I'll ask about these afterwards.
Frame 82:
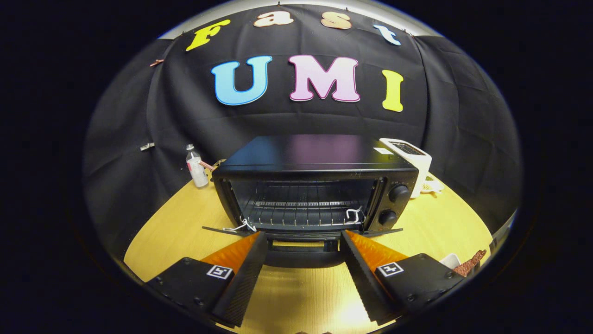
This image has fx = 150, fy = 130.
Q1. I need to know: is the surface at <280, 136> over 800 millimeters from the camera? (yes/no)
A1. no

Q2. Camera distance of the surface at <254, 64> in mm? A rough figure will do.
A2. ~549 millimeters

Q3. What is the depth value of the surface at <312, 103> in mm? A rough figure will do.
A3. ~674 millimeters

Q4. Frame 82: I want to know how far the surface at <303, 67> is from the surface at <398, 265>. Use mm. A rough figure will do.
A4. ~849 millimeters

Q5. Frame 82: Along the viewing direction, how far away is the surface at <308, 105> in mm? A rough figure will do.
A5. ~680 millimeters

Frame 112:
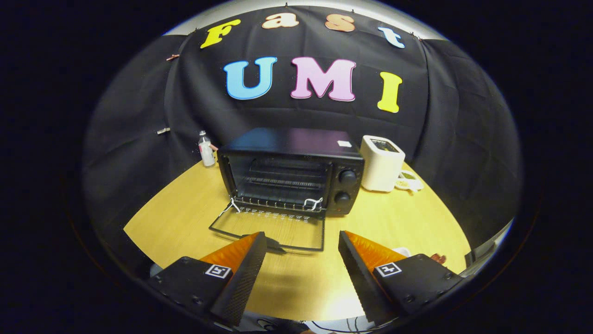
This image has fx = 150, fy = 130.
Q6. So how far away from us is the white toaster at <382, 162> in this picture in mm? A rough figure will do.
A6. ~416 millimeters

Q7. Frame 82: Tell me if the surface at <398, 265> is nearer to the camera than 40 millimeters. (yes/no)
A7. no

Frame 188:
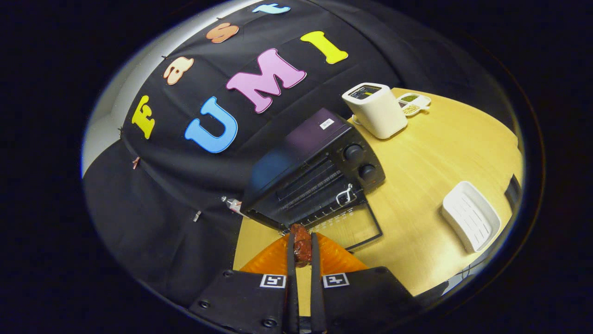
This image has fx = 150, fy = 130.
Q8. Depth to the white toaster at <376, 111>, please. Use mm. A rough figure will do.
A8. ~334 millimeters

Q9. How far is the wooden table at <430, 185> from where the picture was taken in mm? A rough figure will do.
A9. ~232 millimeters

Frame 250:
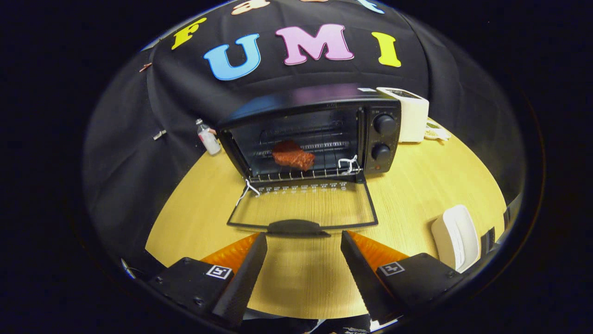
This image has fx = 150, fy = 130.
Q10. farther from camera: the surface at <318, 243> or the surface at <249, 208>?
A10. the surface at <249, 208>

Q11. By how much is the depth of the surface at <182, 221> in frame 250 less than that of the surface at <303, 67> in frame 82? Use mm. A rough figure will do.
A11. 263 millimeters

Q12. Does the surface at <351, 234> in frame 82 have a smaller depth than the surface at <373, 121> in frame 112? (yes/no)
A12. yes

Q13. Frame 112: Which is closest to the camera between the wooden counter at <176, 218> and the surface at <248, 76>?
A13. the wooden counter at <176, 218>

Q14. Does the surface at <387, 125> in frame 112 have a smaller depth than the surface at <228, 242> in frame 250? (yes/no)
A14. no

